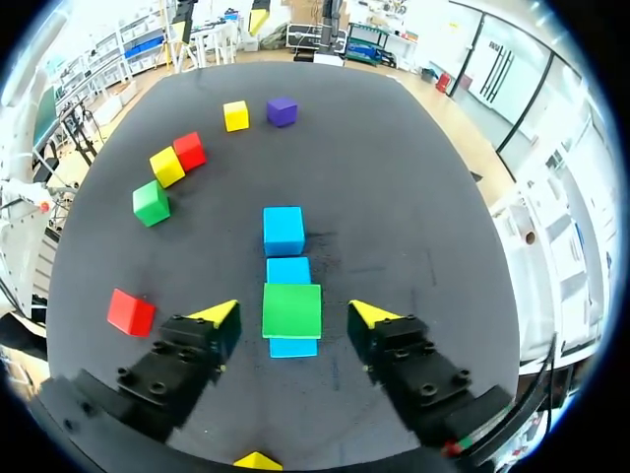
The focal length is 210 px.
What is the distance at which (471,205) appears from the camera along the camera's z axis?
22.9 cm

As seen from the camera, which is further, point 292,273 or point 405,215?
point 405,215

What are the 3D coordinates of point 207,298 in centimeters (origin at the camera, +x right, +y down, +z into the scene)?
(-7.8, 5.6, 15.1)

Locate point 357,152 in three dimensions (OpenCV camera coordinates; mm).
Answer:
(71, -99, 246)

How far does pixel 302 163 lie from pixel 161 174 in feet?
0.524

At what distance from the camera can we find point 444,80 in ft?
8.258

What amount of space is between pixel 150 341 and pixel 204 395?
6.6 cm

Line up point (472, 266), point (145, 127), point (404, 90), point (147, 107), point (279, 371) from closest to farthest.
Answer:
point (279, 371) < point (472, 266) < point (145, 127) < point (147, 107) < point (404, 90)

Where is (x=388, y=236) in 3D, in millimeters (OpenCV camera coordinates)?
(84, 7, 192)

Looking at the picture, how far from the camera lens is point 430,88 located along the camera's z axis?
8.546 ft

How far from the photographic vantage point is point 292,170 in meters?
0.221

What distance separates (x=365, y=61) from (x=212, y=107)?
381.1 cm

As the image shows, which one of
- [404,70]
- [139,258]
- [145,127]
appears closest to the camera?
[139,258]

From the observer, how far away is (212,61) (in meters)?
2.052

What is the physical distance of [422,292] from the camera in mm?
168

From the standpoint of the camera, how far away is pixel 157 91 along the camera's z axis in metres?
0.326

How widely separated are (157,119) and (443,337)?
50.9 cm

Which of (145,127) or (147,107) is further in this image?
(147,107)

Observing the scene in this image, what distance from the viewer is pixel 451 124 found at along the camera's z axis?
1.954 metres

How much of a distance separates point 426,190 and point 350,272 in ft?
0.511

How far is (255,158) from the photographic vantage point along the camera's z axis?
22.6 centimetres

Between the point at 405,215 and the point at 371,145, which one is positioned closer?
the point at 405,215

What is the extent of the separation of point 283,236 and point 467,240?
0.737ft
